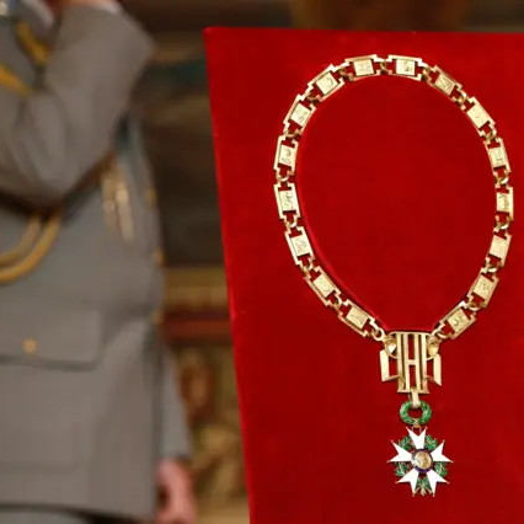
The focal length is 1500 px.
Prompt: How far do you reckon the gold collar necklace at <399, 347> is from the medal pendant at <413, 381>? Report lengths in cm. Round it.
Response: Just about 4cm.

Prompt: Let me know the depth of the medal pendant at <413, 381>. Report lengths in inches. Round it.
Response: The medal pendant at <413, 381> sits about 62in away.

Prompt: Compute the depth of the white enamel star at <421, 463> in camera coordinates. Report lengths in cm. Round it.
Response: 154cm.

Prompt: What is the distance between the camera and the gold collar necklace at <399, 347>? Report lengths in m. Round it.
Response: That's 1.58m.

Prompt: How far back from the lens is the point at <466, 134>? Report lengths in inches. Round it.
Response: 65in, roughly.

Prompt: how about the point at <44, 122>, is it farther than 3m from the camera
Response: No.

